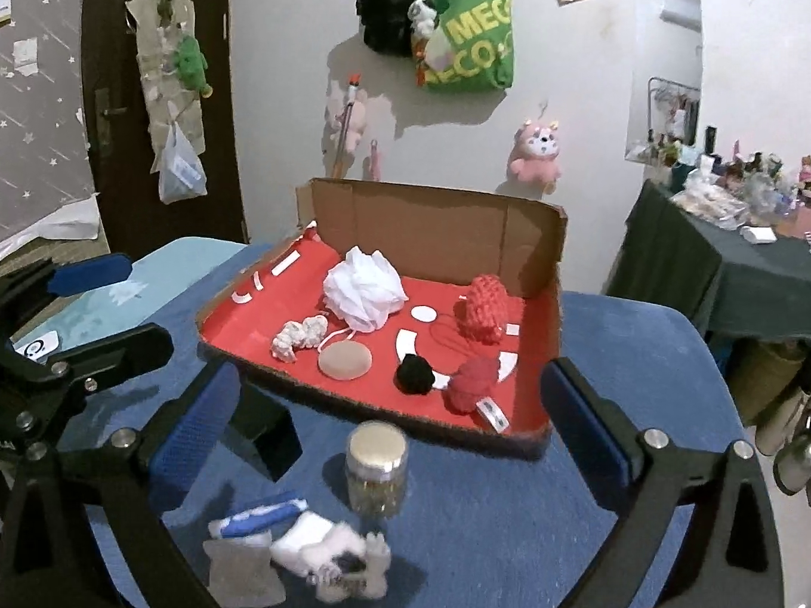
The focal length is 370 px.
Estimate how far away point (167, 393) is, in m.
0.32
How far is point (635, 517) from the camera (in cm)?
4.0
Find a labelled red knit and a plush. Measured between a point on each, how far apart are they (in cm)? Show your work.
Labelled red knit: pixel (484, 309), depth ≈ 38.9 cm
Plush: pixel (534, 155), depth ≈ 113.3 cm
Gap across the image ≈ 55.6 cm
Depth gap = 113.3 − 38.9 = 74.4 cm
Straight-line distance = √(gap across the image² + depth gap²) = √(55.6² + 74.4²) = 92.9 cm
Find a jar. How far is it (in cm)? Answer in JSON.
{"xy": [375, 465], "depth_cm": 19.3}
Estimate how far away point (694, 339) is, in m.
0.36
